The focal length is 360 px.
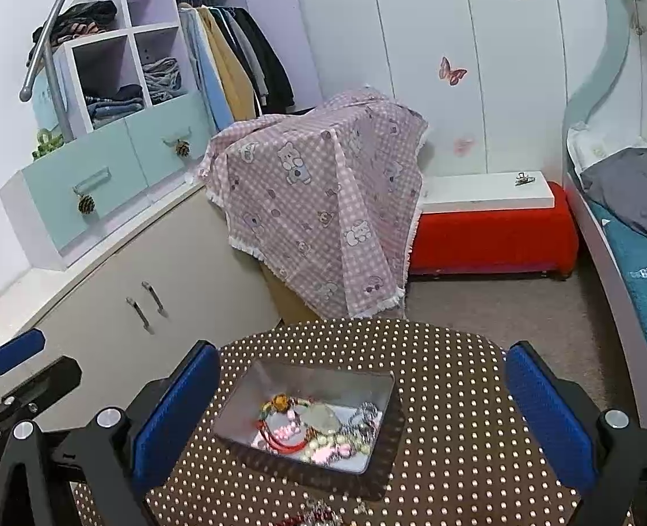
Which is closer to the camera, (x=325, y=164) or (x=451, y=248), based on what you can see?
(x=325, y=164)

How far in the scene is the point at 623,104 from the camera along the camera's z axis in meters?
1.015

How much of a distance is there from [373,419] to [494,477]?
127 millimetres

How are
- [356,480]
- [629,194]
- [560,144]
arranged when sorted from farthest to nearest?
1. [560,144]
2. [629,194]
3. [356,480]

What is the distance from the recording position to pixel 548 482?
0.204 metres

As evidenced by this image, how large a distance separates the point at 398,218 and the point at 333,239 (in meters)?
0.322

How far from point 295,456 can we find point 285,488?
35mm

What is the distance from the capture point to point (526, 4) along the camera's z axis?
0.989 m

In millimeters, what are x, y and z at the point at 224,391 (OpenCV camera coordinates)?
(-122, 155, 401)

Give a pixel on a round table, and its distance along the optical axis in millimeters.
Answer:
[449, 492], 233 millimeters

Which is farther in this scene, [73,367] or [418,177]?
[418,177]

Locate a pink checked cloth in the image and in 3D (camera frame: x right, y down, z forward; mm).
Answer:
(328, 209), at (14, -156, 1039)

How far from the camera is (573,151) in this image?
1158mm

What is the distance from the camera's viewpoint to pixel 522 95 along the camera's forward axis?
1231 millimetres

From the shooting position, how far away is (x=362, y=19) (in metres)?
1.298

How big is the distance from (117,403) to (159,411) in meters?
0.931

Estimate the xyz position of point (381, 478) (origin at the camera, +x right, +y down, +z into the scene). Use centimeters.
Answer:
(4.2, 17.2, 24.2)

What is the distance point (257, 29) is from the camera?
4.227 ft

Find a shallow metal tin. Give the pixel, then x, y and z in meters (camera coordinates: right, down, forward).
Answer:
(308, 414), at (-0.017, 0.149, 0.329)

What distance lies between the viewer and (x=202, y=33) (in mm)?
1061
